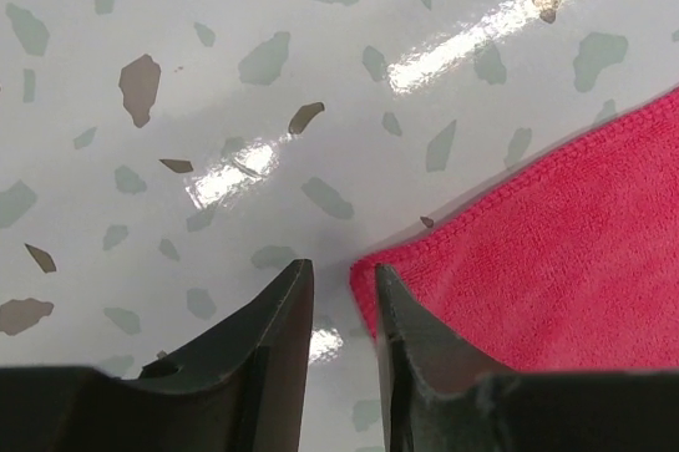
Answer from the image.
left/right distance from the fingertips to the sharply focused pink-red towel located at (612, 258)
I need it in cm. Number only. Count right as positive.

9.4

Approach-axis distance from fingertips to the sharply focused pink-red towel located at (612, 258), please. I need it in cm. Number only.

1.4

